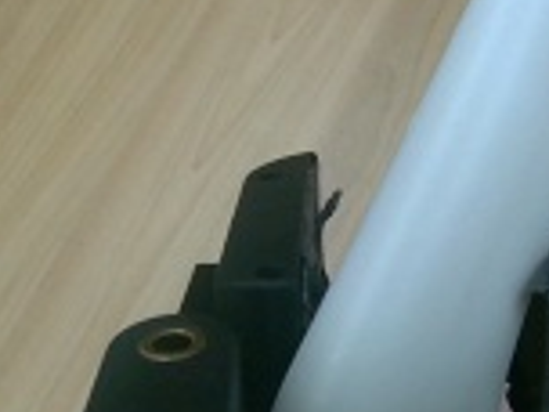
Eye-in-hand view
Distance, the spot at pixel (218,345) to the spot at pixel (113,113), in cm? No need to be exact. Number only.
33
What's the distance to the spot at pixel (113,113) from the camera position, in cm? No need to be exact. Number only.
40
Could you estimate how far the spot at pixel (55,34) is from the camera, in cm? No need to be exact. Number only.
43
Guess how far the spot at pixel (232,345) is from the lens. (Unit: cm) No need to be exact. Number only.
8
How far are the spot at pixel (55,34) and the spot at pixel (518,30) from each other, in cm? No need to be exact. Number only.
37
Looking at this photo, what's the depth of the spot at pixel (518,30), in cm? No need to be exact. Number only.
9
